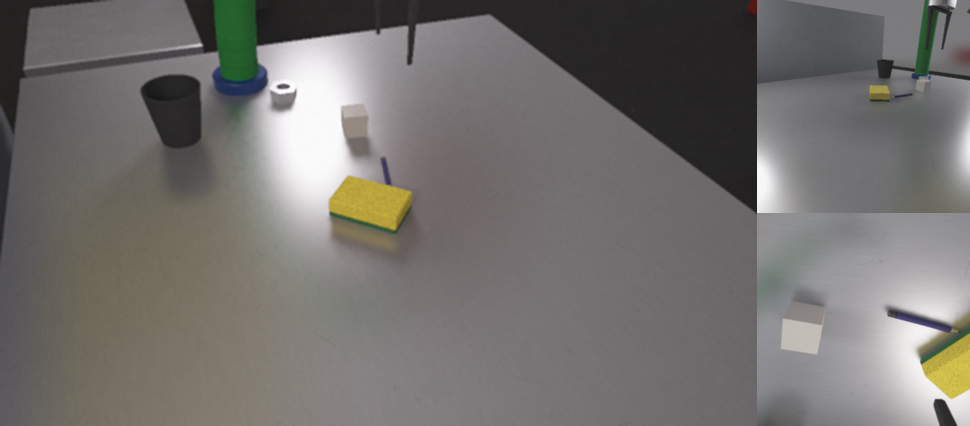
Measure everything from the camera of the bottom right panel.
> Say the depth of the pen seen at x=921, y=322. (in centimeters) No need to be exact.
25 centimeters
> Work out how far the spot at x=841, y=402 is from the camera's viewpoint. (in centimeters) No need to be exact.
32 centimeters
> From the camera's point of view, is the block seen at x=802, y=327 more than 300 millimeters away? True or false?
false
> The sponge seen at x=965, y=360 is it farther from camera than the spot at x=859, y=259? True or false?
true
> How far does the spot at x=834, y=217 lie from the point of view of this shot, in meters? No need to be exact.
0.20 meters
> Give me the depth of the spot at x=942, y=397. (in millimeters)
324 millimeters
